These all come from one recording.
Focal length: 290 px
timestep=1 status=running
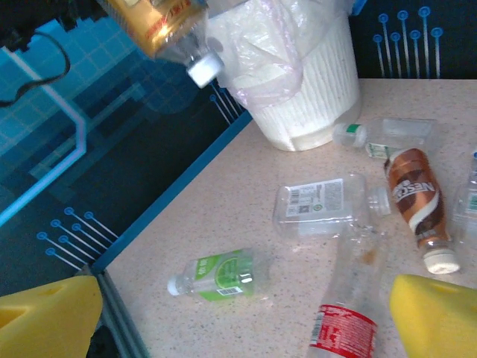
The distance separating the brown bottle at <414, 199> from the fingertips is 34.1 centimetres.
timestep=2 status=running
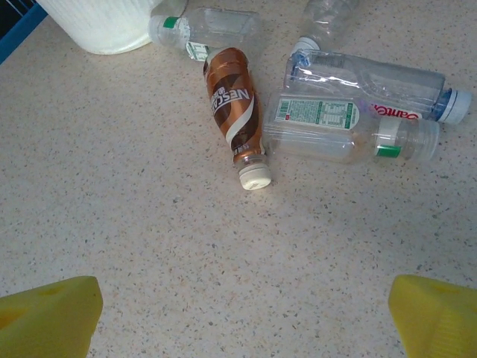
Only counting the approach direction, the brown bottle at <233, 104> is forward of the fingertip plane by 24.5 centimetres.
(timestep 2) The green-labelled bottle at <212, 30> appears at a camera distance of 36.2 centimetres.
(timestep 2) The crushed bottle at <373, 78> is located 28.1 centimetres from the end effector's fingertips.
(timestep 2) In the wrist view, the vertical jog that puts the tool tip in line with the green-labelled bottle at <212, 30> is 8.1 centimetres up.
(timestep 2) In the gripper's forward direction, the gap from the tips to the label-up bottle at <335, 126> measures 19.8 centimetres.
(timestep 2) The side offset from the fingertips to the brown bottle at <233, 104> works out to 1.0 centimetres left.
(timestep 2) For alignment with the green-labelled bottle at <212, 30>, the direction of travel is left.
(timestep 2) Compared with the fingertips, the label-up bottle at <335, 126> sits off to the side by 8.7 centimetres right.
